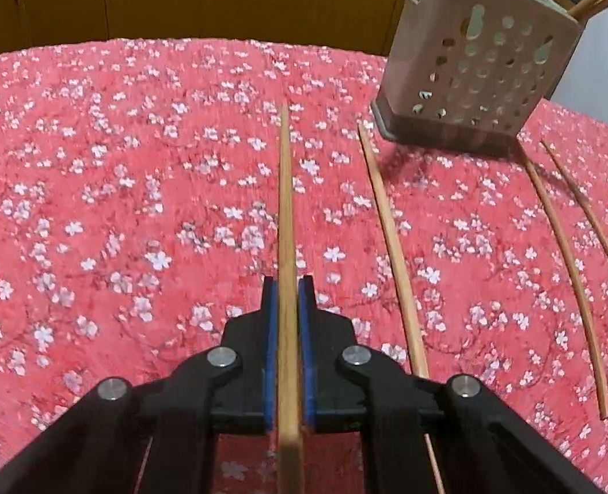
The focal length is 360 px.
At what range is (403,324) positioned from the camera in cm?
17.2

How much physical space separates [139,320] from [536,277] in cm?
23.7

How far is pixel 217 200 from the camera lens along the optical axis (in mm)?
196

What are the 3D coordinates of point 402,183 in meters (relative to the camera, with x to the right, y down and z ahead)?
(0.067, -0.042, 0.230)

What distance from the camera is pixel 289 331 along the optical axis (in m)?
0.109

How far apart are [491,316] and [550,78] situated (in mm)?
188

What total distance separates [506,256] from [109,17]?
1.435 m

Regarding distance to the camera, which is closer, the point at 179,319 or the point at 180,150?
the point at 179,319

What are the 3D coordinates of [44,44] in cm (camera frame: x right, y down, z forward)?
(-106.2, -78.8, 97.3)

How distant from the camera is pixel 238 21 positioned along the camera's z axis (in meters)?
1.108

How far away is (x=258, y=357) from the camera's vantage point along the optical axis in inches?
3.38

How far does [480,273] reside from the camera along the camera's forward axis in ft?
0.645

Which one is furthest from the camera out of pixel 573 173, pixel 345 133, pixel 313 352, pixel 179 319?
pixel 573 173

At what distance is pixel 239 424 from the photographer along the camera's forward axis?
7.0 cm

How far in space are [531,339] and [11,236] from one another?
31.0cm

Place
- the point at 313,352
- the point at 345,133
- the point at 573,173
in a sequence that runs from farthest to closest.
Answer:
the point at 573,173 > the point at 345,133 > the point at 313,352

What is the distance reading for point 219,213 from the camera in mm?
191

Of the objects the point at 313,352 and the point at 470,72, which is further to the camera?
the point at 470,72

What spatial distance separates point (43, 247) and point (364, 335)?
175 millimetres

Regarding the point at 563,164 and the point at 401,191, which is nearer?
the point at 401,191

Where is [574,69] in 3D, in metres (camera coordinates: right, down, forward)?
(1.528, -0.905, 1.347)

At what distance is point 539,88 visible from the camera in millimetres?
212

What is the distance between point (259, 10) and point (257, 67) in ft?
3.520
